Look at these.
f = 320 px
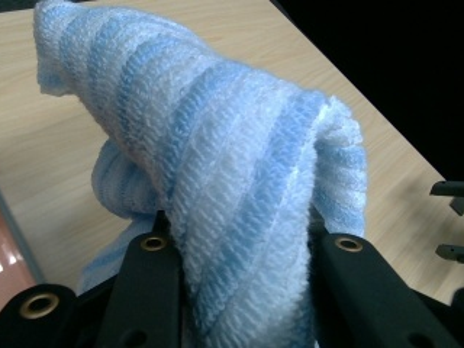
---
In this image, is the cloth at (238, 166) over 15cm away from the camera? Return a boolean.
false
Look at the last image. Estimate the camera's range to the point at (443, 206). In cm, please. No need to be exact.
47
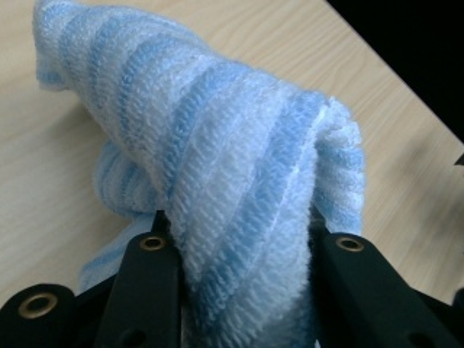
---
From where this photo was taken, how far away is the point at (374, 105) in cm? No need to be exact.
35
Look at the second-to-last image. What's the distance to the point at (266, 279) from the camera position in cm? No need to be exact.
7
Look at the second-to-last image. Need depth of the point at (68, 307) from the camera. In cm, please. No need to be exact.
6
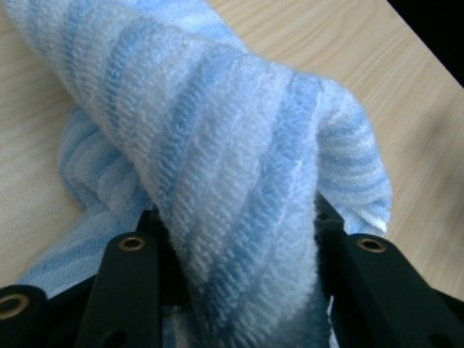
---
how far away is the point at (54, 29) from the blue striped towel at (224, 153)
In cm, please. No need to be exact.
6
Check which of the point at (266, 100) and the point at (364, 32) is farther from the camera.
point at (364, 32)
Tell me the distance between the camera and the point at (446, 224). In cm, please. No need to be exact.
24
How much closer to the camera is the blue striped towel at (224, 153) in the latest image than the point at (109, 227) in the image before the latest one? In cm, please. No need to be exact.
12
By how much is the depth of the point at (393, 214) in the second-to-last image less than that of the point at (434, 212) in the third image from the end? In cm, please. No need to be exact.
16
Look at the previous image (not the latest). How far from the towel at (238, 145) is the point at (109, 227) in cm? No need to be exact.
15
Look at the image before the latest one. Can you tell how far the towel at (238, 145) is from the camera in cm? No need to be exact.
7
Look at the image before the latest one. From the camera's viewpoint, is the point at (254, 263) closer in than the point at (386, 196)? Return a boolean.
true
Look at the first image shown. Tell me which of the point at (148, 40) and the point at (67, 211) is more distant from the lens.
point at (67, 211)
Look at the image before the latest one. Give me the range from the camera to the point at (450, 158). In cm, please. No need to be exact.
36
